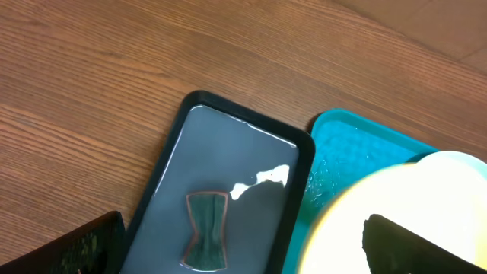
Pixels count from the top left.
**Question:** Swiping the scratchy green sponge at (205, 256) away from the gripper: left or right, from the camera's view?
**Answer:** Left.

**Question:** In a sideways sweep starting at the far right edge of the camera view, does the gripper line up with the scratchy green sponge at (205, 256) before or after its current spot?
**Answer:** After.

